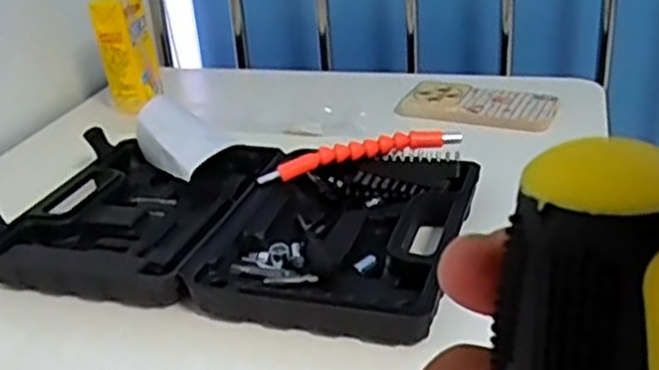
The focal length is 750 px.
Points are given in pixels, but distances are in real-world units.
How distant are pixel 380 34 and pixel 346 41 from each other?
1.95 inches

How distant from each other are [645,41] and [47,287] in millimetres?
974

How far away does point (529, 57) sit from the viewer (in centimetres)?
106.0

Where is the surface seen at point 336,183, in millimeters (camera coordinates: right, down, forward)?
(6, -1, 640)

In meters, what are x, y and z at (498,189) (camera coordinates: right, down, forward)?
(0.168, 0.004, 0.741)

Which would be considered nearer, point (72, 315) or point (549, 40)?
point (72, 315)

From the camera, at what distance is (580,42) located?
3.394ft

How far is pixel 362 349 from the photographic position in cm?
47.0

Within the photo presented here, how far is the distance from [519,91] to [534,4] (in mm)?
244

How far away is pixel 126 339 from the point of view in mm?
496

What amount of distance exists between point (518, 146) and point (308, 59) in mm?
430

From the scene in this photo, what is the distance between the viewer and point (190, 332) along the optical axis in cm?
50.0

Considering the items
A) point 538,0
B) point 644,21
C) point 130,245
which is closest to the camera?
point 130,245

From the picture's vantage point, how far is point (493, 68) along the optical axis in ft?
3.343

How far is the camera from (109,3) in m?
0.813

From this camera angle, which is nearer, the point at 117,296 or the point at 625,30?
the point at 117,296

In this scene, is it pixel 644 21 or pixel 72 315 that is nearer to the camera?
pixel 72 315

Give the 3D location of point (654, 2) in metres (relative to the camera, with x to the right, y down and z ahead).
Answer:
(0.490, -0.275, 1.111)

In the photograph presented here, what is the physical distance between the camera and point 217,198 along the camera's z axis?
0.635m

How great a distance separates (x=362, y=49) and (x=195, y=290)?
62.6cm

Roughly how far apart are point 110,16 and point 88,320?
0.415 metres

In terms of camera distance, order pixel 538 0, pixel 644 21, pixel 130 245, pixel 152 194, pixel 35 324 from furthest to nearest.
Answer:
pixel 644 21
pixel 538 0
pixel 152 194
pixel 130 245
pixel 35 324

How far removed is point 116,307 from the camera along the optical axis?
0.528 metres
